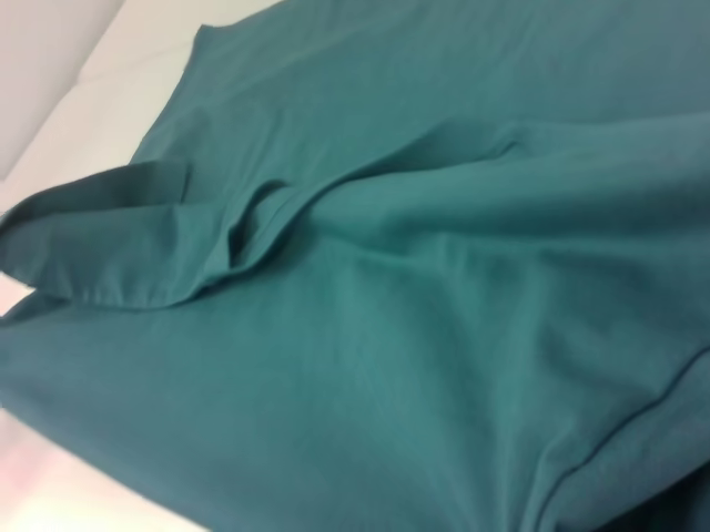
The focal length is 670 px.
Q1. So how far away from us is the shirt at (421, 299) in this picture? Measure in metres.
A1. I'd say 0.294 metres.

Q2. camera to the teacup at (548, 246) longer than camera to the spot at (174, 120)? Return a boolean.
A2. I don't see any teacup in this image.

